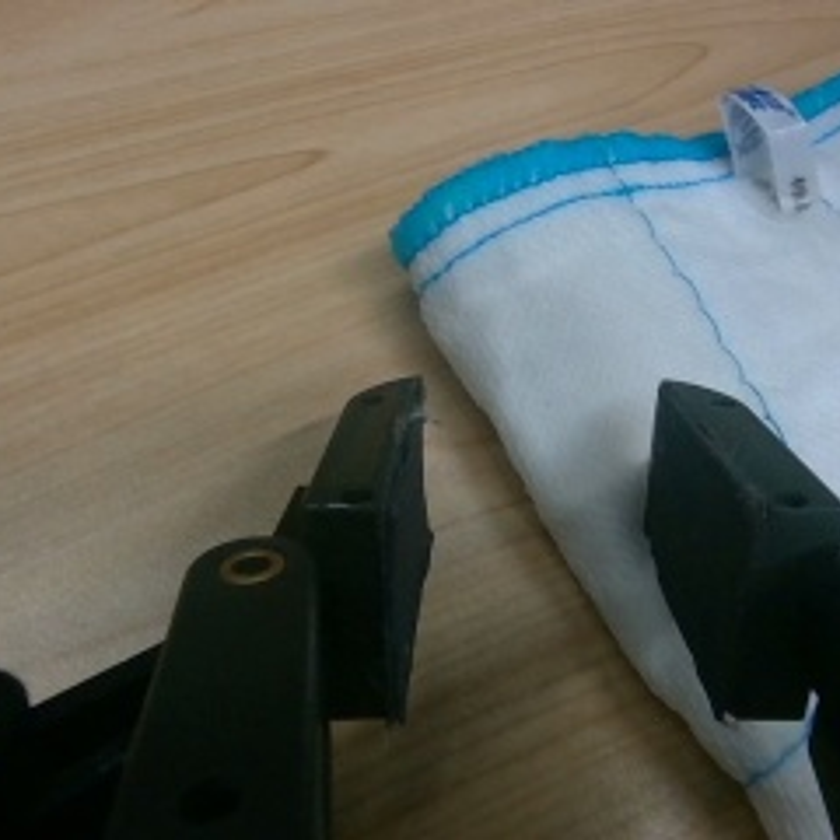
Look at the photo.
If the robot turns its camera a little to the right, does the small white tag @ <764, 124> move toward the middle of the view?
yes
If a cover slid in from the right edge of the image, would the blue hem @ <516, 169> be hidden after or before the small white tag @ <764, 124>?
after
